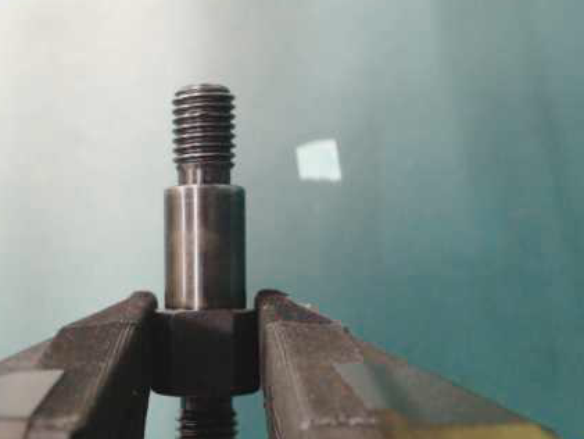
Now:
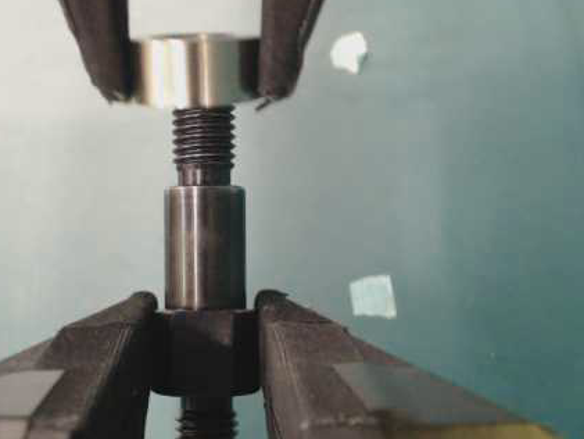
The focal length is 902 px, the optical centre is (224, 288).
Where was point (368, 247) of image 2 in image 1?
[315, 116]
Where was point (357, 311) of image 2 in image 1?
[304, 177]
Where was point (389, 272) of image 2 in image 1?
[334, 139]
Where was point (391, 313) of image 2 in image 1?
[337, 177]
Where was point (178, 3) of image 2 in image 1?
out of view
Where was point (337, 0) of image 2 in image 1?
out of view
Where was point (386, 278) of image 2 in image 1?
[332, 145]
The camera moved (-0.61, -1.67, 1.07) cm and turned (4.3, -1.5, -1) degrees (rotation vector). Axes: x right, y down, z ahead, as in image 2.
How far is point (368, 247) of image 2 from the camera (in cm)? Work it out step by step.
Same point in image 1: (315, 116)
Lens distortion: small
Without the rotation = (315, 116) rotated by (-4.3, 1.5, 1) degrees = (340, 187)
Disparity in y = 187 - 247 = -60 px
Pixels from centre = 187 - 288 = -101 px
Depth = (focal length * move down - pixels from centre * move ahead) / disparity = (902 * (-1.67) - (-101) * 1.07) / (-60) = (-1506.34 - (-108.07)) / (-60) = -1398.27 / (-60) = 23.3 cm
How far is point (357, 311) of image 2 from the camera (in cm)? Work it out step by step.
Same point in image 1: (304, 177)
Lens distortion: small
Without the rotation = (304, 177) rotated by (-4.3, 1.5, 1) degrees = (329, 247)
Disparity in y = 247 - 311 = -64 px
Pixels from centre = 247 - 288 = -41 px
Depth = (focal length * move down - pixels from centre * move ahead) / disparity = (902 * (-1.67) - (-41) * 1.07) / (-64) = (-1506.34 - (-43.87)) / (-64) = -1462.47 / (-64) = 22.9 cm
